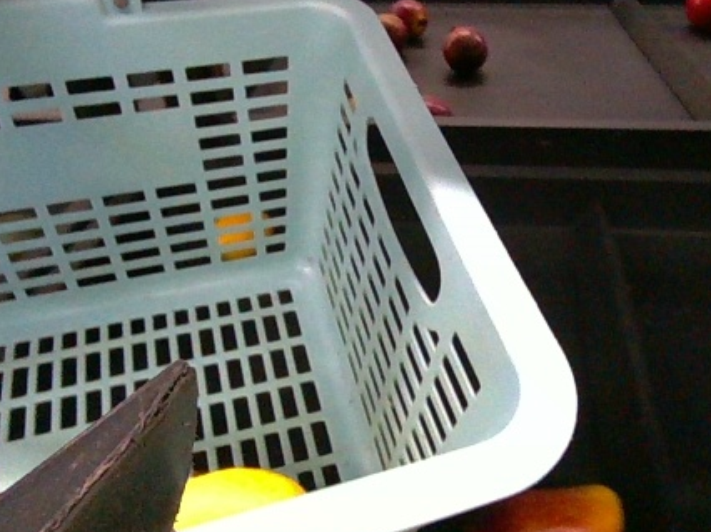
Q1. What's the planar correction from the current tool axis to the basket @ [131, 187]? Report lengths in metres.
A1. Left by 0.176 m, down by 0.098 m

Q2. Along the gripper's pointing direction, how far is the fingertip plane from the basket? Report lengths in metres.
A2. 0.277 m

